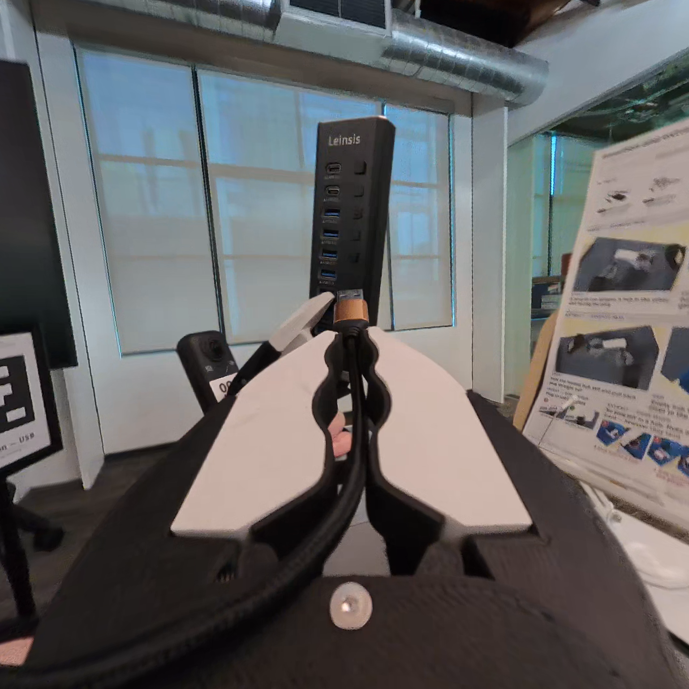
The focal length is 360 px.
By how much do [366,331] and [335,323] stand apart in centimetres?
2.9

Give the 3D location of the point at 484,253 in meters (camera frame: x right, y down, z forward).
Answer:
(1.376, -0.890, 3.513)

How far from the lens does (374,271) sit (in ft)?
0.809

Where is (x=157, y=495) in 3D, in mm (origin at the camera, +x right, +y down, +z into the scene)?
(-36, 29, 70)

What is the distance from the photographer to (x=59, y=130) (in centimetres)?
240.6

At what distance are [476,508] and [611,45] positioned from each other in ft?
11.805

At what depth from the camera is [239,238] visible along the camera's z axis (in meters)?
2.937

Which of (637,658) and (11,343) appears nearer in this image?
(637,658)

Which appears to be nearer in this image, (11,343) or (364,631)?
(364,631)

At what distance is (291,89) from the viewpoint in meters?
2.976

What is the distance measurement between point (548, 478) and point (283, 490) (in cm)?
5.3

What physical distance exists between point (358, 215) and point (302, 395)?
0.575 feet

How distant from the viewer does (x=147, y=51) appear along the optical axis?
8.445 ft

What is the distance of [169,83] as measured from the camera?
8.766 feet

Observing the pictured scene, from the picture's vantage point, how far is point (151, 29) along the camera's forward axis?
248.7 centimetres

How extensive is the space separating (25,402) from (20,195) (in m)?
0.791

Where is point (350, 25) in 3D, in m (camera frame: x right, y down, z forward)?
(0.045, -1.848, 2.150)

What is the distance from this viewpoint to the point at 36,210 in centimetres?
120.7

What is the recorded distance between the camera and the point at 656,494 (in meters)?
0.365

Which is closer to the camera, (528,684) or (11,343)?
(528,684)

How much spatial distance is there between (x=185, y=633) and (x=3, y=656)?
292mm
